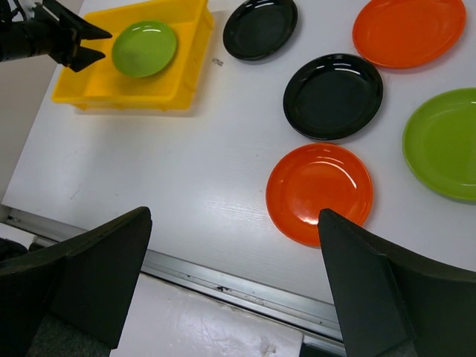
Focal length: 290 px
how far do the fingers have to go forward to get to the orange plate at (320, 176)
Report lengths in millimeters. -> About 200 mm, forward only.
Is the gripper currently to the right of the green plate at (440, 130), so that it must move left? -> no
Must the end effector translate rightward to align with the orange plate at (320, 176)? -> yes
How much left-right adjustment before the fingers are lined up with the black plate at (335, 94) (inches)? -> Probably 5.8 in right.
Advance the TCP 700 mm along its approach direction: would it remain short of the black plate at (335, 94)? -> no
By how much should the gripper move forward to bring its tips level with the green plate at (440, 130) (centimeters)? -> Around 21.8 cm forward.
